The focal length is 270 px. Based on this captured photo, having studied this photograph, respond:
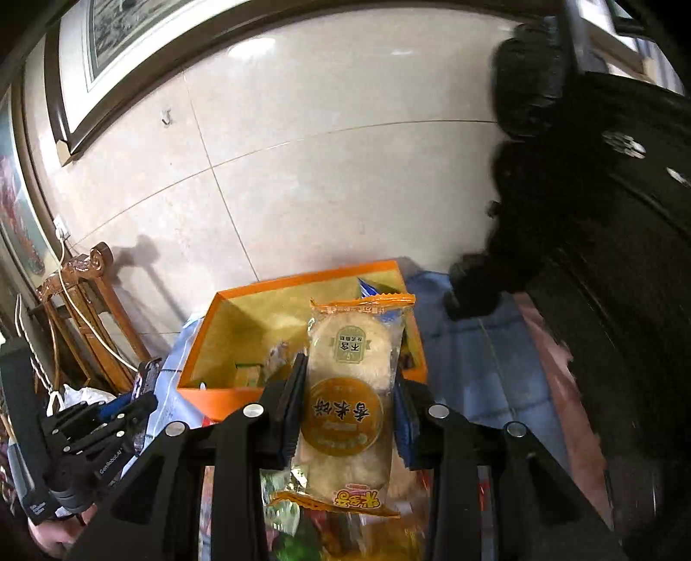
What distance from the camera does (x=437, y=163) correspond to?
36.5 cm

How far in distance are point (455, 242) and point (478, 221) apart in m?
0.060

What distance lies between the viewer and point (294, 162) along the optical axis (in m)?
0.379

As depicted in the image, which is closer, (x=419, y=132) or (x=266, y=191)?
(x=419, y=132)

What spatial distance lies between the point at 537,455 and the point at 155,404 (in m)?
0.264

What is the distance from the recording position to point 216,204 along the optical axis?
428 millimetres

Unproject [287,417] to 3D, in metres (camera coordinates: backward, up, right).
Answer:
(-0.076, -0.038, -0.019)

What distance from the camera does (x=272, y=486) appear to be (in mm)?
255

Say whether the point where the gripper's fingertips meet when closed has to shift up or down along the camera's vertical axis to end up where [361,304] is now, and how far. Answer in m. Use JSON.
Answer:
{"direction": "up", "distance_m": 0.032}

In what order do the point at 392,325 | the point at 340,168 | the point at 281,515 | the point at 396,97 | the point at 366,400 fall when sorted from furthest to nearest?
1. the point at 340,168
2. the point at 396,97
3. the point at 281,515
4. the point at 392,325
5. the point at 366,400

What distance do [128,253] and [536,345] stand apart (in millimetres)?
900

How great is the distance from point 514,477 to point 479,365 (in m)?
0.368

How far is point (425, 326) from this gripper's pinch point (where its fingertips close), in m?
0.347

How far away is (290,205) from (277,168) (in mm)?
68

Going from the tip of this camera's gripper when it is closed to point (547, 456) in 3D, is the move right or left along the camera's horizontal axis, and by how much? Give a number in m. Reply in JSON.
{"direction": "right", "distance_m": 0.054}

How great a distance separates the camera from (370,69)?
27.7cm

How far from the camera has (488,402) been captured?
0.318m

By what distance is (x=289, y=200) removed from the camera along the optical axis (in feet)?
1.389

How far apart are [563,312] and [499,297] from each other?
0.415ft

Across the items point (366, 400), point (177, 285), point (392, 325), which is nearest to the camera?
point (366, 400)

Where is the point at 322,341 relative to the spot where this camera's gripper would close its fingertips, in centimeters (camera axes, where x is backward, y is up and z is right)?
(2.7, 1.8, -1.0)

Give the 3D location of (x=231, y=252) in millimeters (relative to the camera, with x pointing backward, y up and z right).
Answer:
(-497, 85, -231)

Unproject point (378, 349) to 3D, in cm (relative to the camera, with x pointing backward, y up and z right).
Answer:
(-10.0, -2.1, 1.2)

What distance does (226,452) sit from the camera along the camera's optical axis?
0.055 m

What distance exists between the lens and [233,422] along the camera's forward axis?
0.221ft

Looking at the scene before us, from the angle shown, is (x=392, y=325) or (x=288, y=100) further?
(x=288, y=100)
